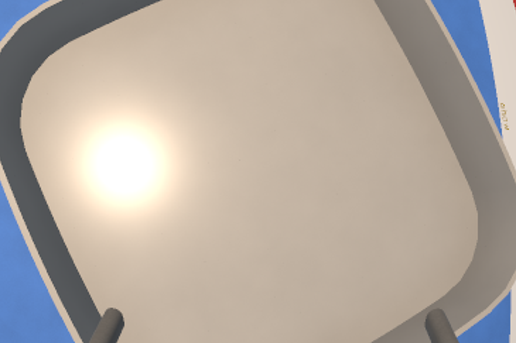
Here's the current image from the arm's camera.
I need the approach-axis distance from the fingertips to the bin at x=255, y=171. About 17.1 cm.
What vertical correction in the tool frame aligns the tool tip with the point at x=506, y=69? Up 5.9 cm.
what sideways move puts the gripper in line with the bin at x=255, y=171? Left 1.3 cm.
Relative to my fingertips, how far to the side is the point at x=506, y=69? Right 20.2 cm.
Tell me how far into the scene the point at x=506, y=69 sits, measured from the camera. About 34.0 cm.
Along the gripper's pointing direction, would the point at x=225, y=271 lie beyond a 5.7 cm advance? Yes.
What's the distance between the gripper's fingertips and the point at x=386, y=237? About 19.3 cm.
